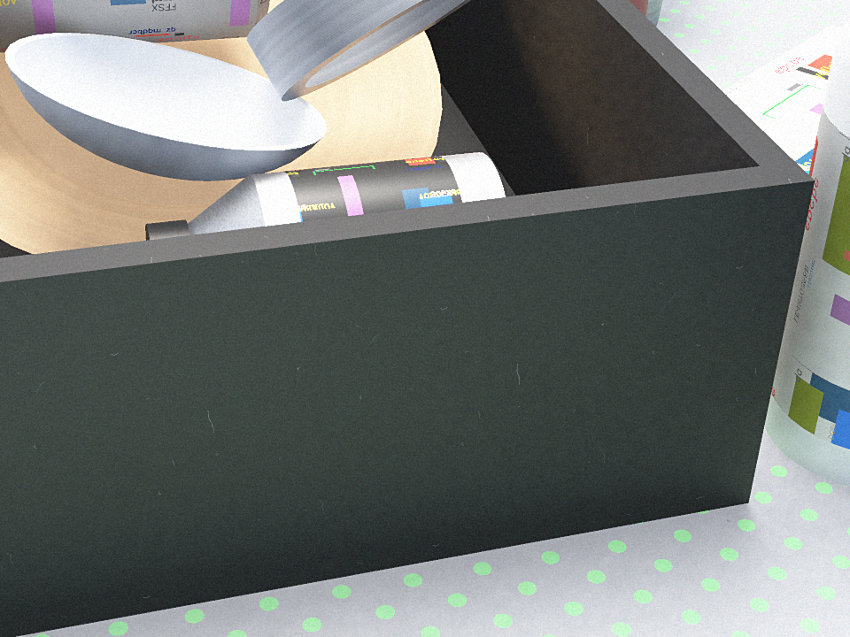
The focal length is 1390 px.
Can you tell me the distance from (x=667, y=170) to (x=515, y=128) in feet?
0.510

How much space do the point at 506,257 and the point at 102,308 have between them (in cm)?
10.6

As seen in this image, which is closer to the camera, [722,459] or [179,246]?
[179,246]

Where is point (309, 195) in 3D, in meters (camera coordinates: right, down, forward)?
(-0.037, -0.040, 0.451)

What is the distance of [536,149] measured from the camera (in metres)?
0.578

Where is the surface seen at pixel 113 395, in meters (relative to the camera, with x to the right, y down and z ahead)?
(-0.081, 0.020, 0.363)

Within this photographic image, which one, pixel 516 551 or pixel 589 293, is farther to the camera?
pixel 516 551

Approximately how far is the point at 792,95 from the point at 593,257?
37.1cm

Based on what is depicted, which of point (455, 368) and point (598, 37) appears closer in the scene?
point (455, 368)

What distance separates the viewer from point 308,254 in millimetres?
355

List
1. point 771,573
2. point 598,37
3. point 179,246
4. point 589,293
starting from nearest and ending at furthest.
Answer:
point 179,246
point 589,293
point 771,573
point 598,37

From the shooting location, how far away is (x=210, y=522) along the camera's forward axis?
1.301 feet

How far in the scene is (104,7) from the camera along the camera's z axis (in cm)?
50.9

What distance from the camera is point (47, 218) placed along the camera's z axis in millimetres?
508

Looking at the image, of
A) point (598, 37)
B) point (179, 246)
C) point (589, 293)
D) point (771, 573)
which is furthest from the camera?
point (598, 37)

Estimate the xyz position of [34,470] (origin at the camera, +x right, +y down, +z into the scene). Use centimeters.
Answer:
(-10.4, 4.0, 37.0)

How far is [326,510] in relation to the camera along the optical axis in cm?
40.6

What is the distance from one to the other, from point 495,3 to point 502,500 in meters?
0.264

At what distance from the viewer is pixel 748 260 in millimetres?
396

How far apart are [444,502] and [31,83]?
0.617ft

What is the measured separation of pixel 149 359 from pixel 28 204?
0.576 feet

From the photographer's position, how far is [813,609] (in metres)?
0.416

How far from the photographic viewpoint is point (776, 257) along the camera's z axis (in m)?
0.398
